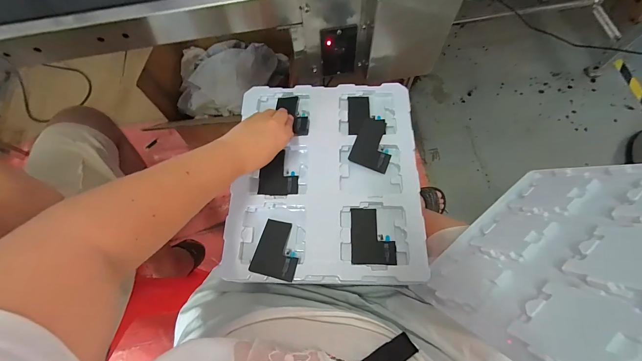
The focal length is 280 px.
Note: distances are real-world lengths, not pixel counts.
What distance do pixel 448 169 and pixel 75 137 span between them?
1.10 metres

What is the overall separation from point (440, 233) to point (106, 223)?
557mm

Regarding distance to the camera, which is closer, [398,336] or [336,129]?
[398,336]

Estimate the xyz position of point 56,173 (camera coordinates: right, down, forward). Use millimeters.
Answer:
(-471, -12, 500)

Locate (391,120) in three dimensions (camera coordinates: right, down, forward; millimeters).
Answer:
(115, -98, 457)

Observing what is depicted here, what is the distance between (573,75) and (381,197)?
4.301 feet

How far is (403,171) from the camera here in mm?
417

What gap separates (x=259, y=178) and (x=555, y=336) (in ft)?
1.29

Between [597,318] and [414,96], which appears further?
[414,96]

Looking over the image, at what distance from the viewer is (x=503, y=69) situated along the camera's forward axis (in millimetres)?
1199

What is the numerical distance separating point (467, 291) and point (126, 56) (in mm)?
1551

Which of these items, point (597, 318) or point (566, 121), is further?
point (566, 121)

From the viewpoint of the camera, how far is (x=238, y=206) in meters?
0.41

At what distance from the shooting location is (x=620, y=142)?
1058 mm

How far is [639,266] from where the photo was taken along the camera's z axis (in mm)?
273

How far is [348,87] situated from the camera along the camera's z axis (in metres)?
0.48

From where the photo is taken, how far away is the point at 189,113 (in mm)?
849

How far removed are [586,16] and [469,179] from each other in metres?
0.80

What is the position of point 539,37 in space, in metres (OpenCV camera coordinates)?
(0.901, -0.589, 1.156)

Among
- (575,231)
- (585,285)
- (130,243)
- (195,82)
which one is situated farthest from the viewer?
(195,82)

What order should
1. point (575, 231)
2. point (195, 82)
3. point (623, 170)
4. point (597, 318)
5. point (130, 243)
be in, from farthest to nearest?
1. point (195, 82)
2. point (623, 170)
3. point (575, 231)
4. point (597, 318)
5. point (130, 243)

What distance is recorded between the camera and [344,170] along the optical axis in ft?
1.41

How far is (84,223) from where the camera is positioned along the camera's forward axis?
0.20m
